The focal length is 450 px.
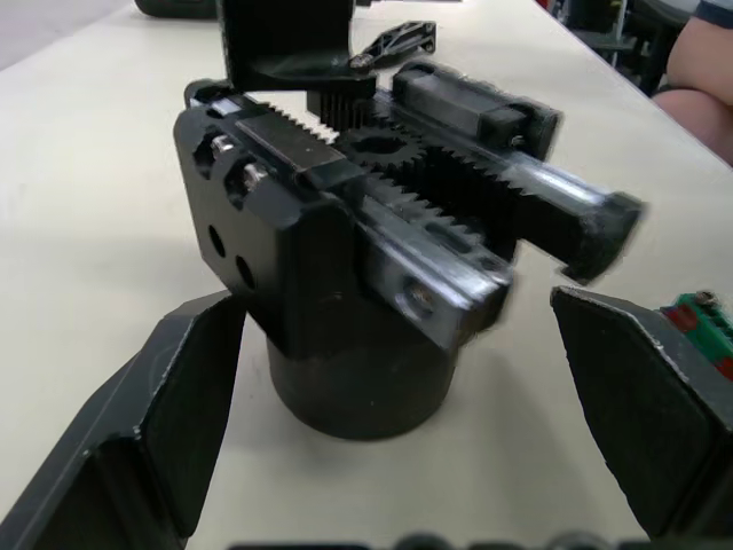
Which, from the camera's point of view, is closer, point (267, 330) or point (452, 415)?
point (267, 330)

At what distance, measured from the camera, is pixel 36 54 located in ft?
0.962

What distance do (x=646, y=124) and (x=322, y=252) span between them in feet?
0.904

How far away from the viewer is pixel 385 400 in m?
0.096

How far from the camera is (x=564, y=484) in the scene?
0.317 feet

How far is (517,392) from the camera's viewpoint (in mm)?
115

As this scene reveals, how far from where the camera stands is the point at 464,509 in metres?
0.092

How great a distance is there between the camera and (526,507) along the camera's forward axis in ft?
0.304

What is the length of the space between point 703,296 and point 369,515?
4.15 inches

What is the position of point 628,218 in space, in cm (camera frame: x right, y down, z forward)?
(3.9, -0.8, 6.7)

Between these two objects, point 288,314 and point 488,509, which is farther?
point 488,509

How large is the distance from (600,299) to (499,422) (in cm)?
4.1

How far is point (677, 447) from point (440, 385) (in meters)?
0.050

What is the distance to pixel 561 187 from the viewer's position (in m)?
0.072

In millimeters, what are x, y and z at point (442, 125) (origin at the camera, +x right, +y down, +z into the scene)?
(14, -27, 86)

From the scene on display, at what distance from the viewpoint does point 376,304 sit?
0.076 m

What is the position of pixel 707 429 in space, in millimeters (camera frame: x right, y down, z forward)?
(44, 21, 58)

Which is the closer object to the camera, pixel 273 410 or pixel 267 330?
pixel 267 330

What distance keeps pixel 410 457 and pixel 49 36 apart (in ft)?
1.283

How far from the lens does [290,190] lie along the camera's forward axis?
65mm
